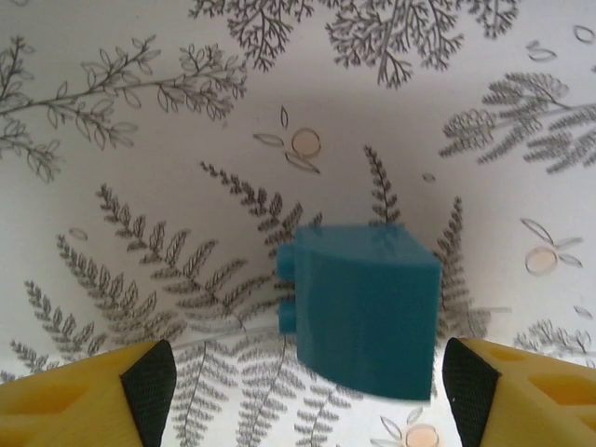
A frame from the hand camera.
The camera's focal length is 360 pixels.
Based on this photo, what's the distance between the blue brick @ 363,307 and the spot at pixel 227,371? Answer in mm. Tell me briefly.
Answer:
That's roughly 59 mm.
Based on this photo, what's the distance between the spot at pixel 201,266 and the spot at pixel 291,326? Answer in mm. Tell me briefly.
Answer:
That's roughly 30 mm.
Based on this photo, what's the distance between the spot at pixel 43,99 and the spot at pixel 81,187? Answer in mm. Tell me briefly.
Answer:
That's roughly 24 mm.
